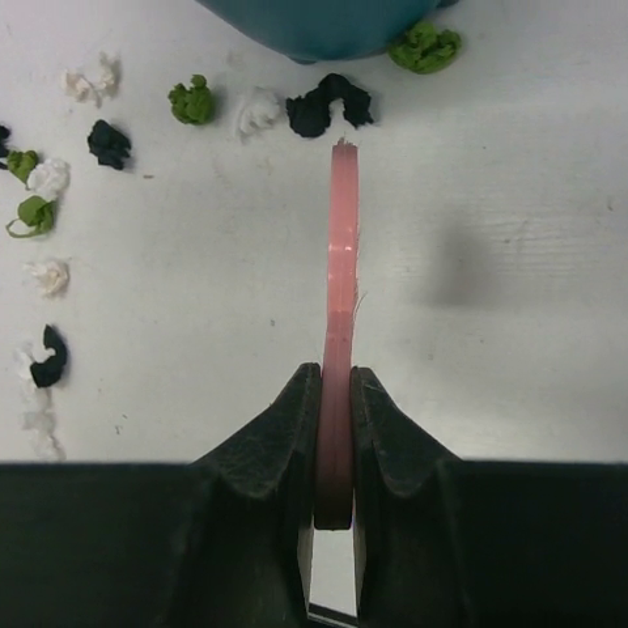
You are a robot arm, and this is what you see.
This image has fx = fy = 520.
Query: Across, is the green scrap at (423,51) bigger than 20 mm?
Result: Yes.
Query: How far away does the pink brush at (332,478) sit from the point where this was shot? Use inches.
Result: The pink brush at (332,478) lies at roughly 4.6 in from the camera.
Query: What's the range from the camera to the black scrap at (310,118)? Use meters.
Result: In camera coordinates, the black scrap at (310,118) has a depth of 0.390 m.
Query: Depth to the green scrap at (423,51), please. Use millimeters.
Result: The distance from the camera to the green scrap at (423,51) is 342 mm.
